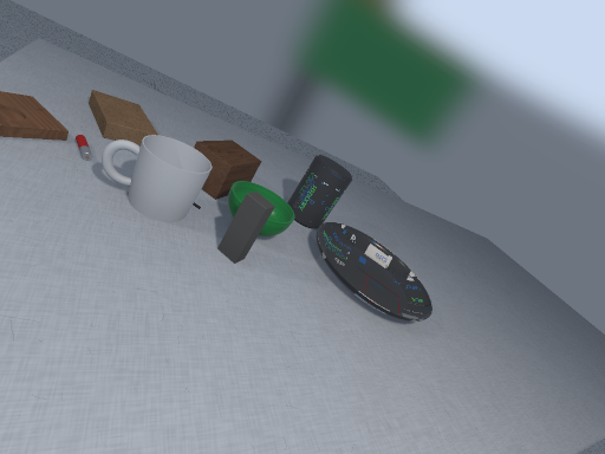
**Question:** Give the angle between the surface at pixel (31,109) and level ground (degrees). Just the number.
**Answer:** 0

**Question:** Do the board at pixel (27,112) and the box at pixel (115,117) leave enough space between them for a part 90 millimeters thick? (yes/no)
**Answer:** No

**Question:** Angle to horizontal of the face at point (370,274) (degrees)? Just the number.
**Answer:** 0

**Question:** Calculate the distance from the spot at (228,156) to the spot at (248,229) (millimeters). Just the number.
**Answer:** 163

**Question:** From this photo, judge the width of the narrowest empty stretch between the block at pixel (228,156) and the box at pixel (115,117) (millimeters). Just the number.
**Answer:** 66

